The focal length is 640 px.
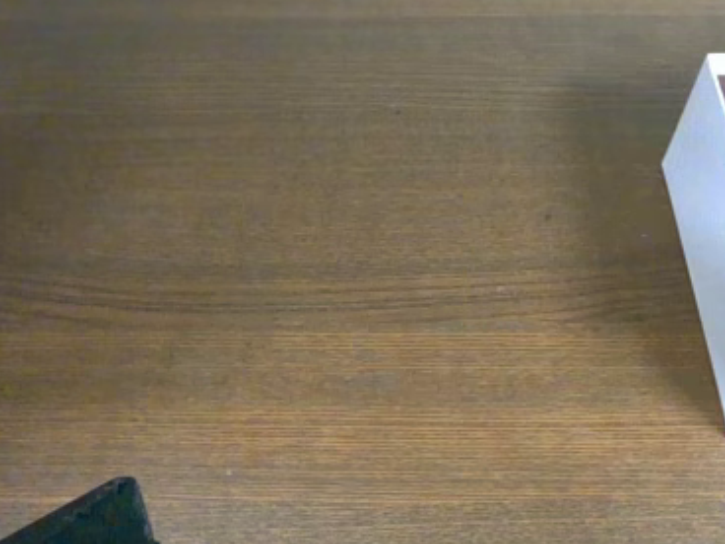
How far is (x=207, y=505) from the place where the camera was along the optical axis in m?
0.331

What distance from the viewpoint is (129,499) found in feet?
0.313

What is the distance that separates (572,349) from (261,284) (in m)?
0.186

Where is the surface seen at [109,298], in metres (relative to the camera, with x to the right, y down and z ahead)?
(-0.147, 0.016, 0.404)

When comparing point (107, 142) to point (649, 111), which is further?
point (107, 142)

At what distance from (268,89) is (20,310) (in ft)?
0.708

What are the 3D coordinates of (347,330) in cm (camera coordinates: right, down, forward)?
(-0.7, 3.3, 37.1)

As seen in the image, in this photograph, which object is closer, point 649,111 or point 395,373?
point 395,373

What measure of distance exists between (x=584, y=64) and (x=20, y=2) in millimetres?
454

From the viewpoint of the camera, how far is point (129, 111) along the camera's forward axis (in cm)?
48.6

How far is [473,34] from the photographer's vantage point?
0.490 metres

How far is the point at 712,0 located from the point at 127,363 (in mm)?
503

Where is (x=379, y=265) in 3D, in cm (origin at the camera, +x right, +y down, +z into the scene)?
(1.1, -0.4, 39.1)

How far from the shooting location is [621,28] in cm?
47.5

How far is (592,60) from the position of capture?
46.1cm

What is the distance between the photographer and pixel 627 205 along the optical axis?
0.390 metres

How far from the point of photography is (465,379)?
0.346 meters

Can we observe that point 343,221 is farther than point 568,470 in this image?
Yes

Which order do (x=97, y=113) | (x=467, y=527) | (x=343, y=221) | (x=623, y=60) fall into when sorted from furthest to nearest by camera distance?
1. (x=97, y=113)
2. (x=623, y=60)
3. (x=343, y=221)
4. (x=467, y=527)

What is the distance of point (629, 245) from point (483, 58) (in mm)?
190

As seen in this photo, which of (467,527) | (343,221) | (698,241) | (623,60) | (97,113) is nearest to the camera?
(467,527)

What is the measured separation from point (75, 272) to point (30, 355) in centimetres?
5.5

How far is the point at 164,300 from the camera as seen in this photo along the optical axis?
398 millimetres
